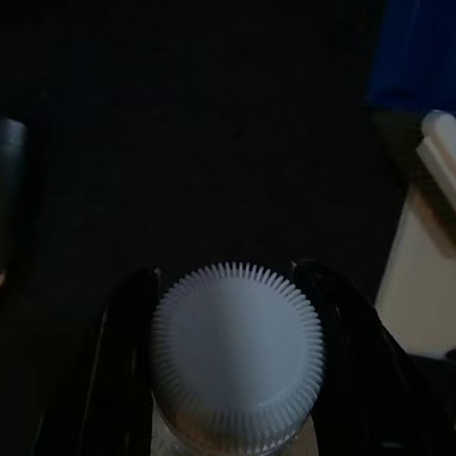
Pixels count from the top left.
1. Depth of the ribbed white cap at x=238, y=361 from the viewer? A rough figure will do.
about 0.08 m
